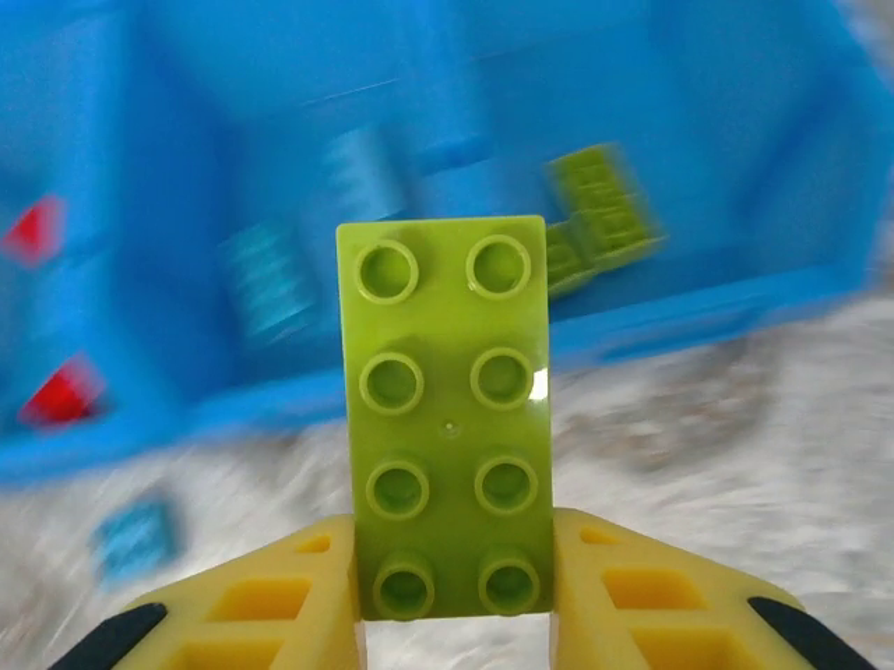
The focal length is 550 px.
Measured along its longest side, the lime green lego located at x=444, y=324 is about 2 in.
For the lime green lego located at x=444, y=324 versus the blue bin located at x=203, y=110, the deeper object is the blue bin.
